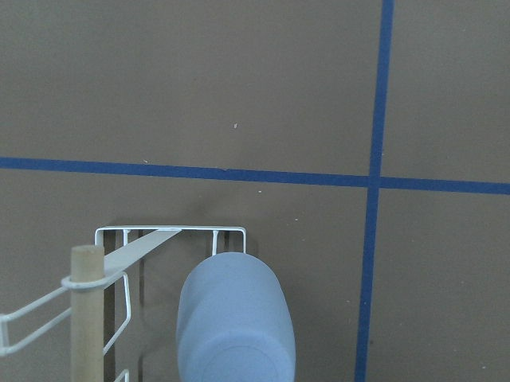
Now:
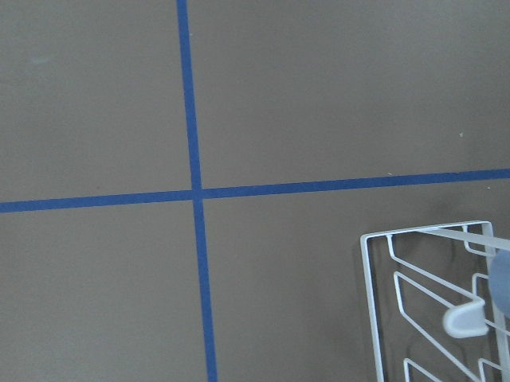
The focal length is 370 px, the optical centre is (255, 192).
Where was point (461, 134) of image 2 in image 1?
[234, 126]
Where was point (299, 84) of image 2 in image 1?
[53, 46]
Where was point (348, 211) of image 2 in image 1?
[92, 197]
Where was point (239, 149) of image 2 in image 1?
out of view
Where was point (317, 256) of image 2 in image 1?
[52, 243]
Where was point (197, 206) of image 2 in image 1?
out of view
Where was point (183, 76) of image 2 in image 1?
out of view
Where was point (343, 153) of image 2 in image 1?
[93, 131]
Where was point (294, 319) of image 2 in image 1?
[19, 308]
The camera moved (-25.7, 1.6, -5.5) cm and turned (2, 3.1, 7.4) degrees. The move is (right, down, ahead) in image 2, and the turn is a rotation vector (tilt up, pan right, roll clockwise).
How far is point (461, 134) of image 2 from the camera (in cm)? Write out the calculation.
In image 1: (234, 126)
Lens distortion: small
With the camera's turn undone = (234, 126) rotated by (-2, -3.1, -7.4) degrees = (207, 143)
Disparity in x = 207 − 461 = -254 px
Pixels from centre = 207 − 255 = -48 px
Depth = (focal length × move right − pixels from centre × move ahead) ÷ disparity = (370 × (-25.7) − (-48) × (-5.5)) ÷ (-254) = (-9509 − 264) ÷ (-254) = -9773 ÷ (-254) = 38.5 cm
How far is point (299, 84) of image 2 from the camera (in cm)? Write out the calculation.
In image 1: (53, 46)
Lens distortion: small
With the camera's turn undone = (53, 46) rotated by (-2, -3.1, -7.4) degrees = (12, 85)
Disparity in x = 12 − 299 = -287 px
Pixels from centre = 12 − 255 = -243 px
Depth = (focal length × move right − pixels from centre × move ahead) ÷ disparity = (370 × (-25.7) − (-243) × (-5.5)) ÷ (-287) = (-9509 − 1336.5) ÷ (-287) = -10845.5 ÷ (-287) = 37.8 cm
